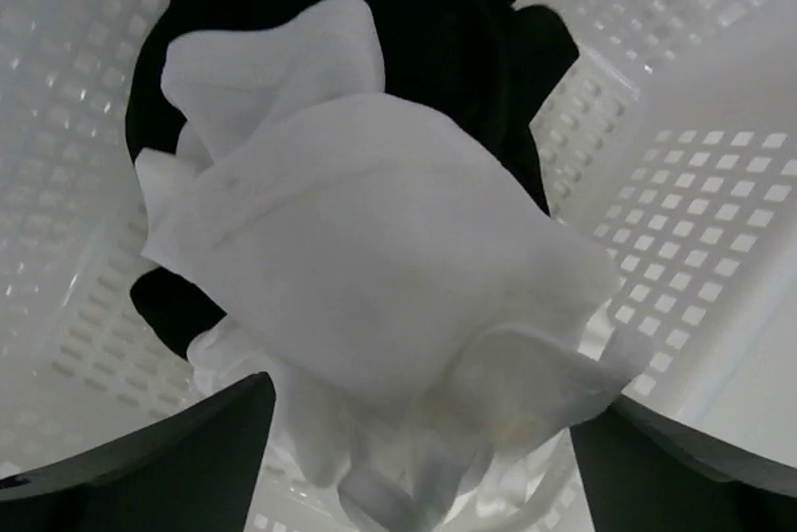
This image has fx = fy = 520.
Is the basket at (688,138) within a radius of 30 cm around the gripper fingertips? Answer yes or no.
yes
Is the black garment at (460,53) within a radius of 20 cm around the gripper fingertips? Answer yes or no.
yes
